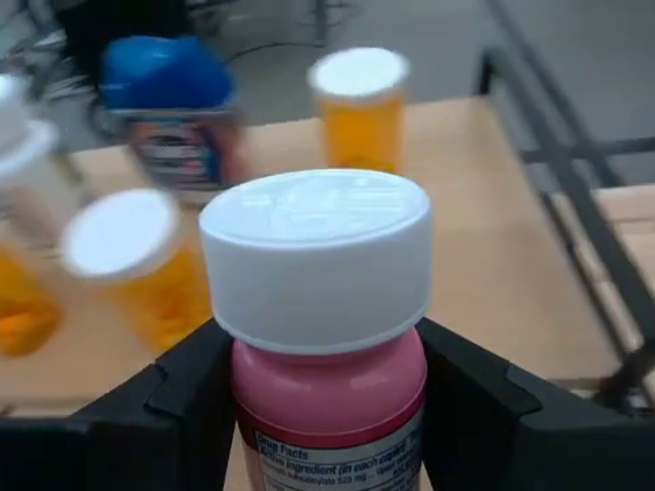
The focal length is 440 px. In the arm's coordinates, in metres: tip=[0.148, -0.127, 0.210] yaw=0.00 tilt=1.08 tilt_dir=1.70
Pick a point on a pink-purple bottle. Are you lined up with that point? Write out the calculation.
Pink-purple bottle: at (315, 273)
Where the gripper would land if lowered straight down: (323, 324)
Gap right in the image ≈ 0.005 m
Gap up in the image ≈ -0.018 m (as if seen from straight overhead; perspective puts the point's pixel above the landing spot)
Image right, in the arm's axes = (cos(yaw), sin(yaw)) = (cos(0.00), sin(0.00)) = (1.000, 0.000)
Image up, in the arm's axes = (-sin(yaw), cos(yaw)) = (0.000, 1.000)
Move = gap right × image right + gap up × image up = 0.005 × (1.000, 0.000) + (-0.018) × (0.000, 1.000) = (0.005, -0.018) m
Goal = tip + move = (0.148, -0.127) + (0.005, -0.018) = (0.153, -0.145) m
Length of the move = √(0.005² + (-0.018)²) = 0.019 m
Lined up (within 0.02 m)? 0.019 < 0.02, so yes
